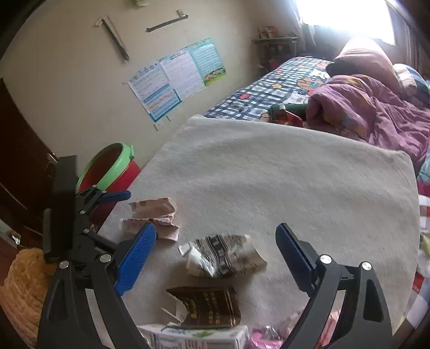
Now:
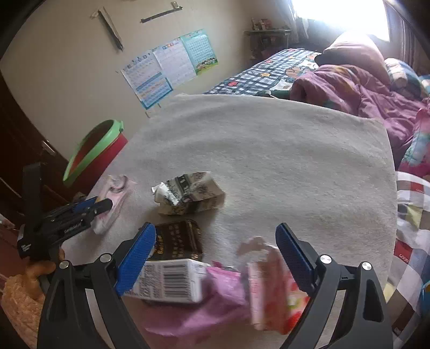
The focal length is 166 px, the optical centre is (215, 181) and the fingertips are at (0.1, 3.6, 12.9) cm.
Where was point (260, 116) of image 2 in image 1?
[294, 153]
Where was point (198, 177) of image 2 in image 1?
[236, 242]
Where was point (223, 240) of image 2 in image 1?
[260, 303]
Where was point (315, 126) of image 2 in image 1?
[351, 167]
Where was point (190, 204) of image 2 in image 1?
[228, 273]
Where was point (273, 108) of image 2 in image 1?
[307, 142]
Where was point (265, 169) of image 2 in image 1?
[303, 223]
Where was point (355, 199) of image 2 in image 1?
[385, 250]
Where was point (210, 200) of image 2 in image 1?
[250, 268]
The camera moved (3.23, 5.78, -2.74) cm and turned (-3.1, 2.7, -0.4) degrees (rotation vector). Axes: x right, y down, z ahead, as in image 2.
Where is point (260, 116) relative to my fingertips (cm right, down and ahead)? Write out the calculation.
Match in image 1: (294, 153)
Lens distortion: too large to triangulate
Depth by eye: about 26.6 cm
Right of the camera: about 7.8 cm
Down from the camera: about -11.4 cm
Offset = (right, down, depth) - fingertips = (7.8, -11.4, 26.6) - (0.1, 3.6, 12.9) = (7.7, -15.0, 13.7) cm
Between the fingers? no
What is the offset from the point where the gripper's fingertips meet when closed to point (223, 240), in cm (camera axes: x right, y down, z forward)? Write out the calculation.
Match in image 1: (260, 303)
Lens distortion: too large to triangulate
Depth by eye: about 17.2 cm
Right of the camera: about 0.8 cm
Down from the camera: about 6.4 cm
Offset = (right, down, depth) - fingertips = (0.8, 6.4, 17.2) - (0.1, 3.6, 12.9) = (0.7, 2.8, 4.3) cm
Between the fingers? no
